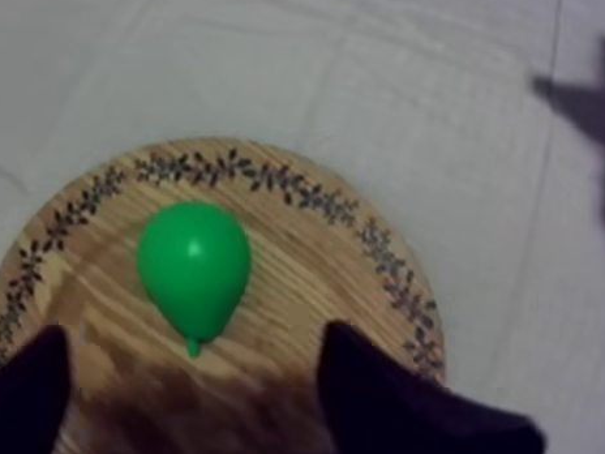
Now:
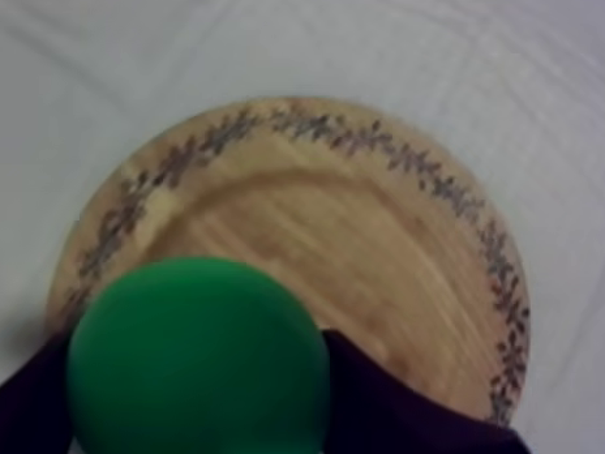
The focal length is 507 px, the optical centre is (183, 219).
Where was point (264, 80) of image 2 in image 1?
[133, 134]
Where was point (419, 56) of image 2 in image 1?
[280, 74]
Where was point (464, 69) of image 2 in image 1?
[330, 74]
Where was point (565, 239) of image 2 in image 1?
[472, 220]
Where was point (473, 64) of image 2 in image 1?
[340, 66]
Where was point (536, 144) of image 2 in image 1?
[422, 129]
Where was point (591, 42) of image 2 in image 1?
[476, 7]
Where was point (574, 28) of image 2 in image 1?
out of view
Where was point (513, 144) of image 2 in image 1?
[393, 135]
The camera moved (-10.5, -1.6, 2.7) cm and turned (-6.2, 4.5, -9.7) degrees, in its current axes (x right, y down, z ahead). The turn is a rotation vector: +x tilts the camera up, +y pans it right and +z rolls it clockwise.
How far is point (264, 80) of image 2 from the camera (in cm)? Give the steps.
In image 1: (133, 134)
Lens distortion: small
Without the rotation = (133, 134) rotated by (6.2, -4.5, 9.7) degrees = (111, 64)
Parallax in x = 111 − 264 = -153 px
Pixels from centre = 111 − 183 = -72 px
Depth = (focal length × move right − pixels from centre × move ahead) / parallax = (507 × (-10.5) − (-72) × 2.7) / (-153) = (-5323.5 − (-194.4)) / (-153) = -5129.1 / (-153) = 33.5 cm
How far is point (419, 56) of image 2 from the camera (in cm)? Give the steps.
In image 1: (280, 74)
Lens distortion: too large to triangulate
Depth by eye ≈ 32.1 cm
